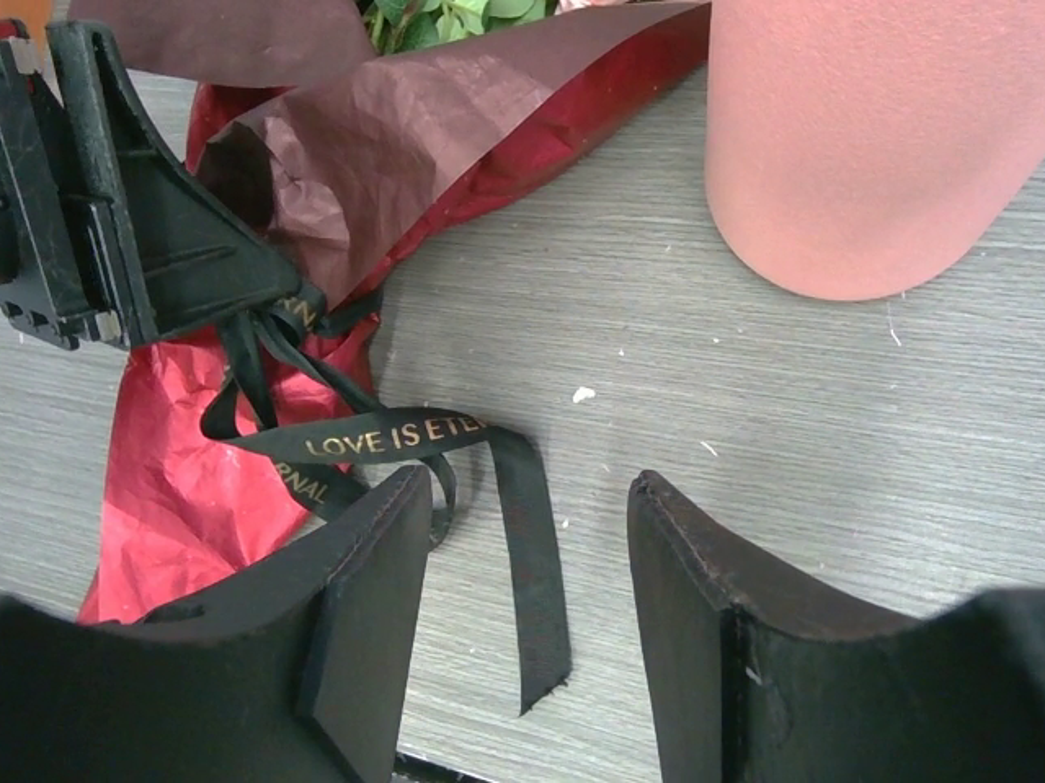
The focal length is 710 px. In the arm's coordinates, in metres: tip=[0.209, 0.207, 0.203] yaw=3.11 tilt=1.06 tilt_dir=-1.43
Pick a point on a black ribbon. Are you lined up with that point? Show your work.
Black ribbon: at (381, 436)
Spot straight below the gripper: (647, 501)
Error right in the image ≈ -0.104 m
Error up in the image ≈ 0.028 m
Image right, in the arm's axes = (cos(yaw), sin(yaw)) = (cos(3.11), sin(3.11)) = (-1.000, 0.032)
Image up, in the arm's axes = (-sin(yaw), cos(yaw)) = (-0.032, -1.000)
Move = error right × image right + error up × image up = -0.104 × (-1.000, 0.032) + 0.028 × (-0.032, -1.000) = (0.103, -0.031) m
Target = tip + move = (0.209, 0.207) + (0.103, -0.031) = (0.312, 0.176) m
Distance to move = √(0.103² + (-0.031)²) = 0.108 m
Lined up (within 0.02 m)? 0.108 ≥ 0.02, so no
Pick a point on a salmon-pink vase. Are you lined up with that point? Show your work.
Salmon-pink vase: at (890, 113)
Spot straight below the gripper: (647, 501)
Error right in the image ≈ 0.083 m
Error up in the image ≈ 0.091 m
Image right, in the arm's axes = (cos(yaw), sin(yaw)) = (cos(3.11), sin(3.11)) = (-1.000, 0.032)
Image up, in the arm's axes = (-sin(yaw), cos(yaw)) = (-0.032, -1.000)
Move = error right × image right + error up × image up = 0.083 × (-1.000, 0.032) + 0.091 × (-0.032, -1.000) = (-0.086, -0.088) m
Target = tip + move = (0.209, 0.207) + (-0.086, -0.088) = (0.123, 0.119) m
Distance to move = √((-0.086)² + (-0.088)²) = 0.123 m
Lined up (within 0.02 m)? 0.123 ≥ 0.02, so no
